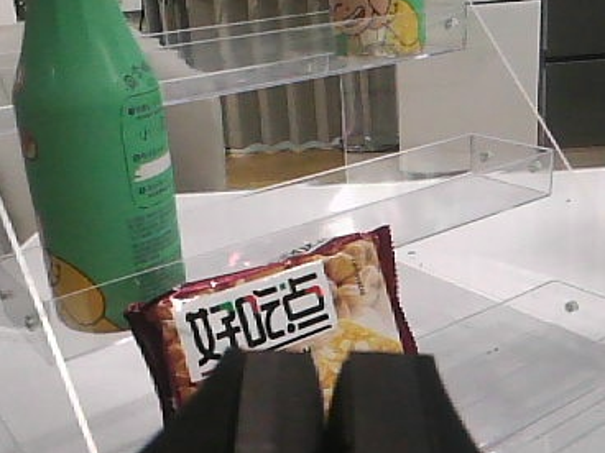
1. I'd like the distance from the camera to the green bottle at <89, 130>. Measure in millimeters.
358
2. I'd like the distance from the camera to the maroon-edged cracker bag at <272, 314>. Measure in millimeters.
374
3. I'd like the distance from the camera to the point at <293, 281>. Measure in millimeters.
383
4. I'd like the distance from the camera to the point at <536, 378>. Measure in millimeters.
506
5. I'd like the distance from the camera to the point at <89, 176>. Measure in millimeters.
365
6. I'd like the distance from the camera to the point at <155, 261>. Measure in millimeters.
389
